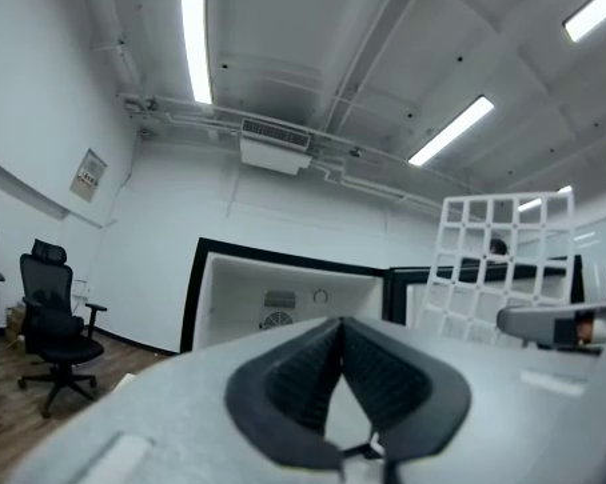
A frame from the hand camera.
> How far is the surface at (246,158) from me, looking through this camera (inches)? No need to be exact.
The surface at (246,158) sits about 105 inches away.
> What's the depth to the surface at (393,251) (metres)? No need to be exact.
The surface at (393,251) sits about 3.14 metres away.
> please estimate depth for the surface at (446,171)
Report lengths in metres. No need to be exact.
It's roughly 3.24 metres from the lens.
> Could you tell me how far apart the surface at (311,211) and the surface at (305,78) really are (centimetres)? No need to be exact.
Straight line: 180 centimetres.
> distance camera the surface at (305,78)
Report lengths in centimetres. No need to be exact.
It's about 191 centimetres away.
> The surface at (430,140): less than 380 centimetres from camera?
yep
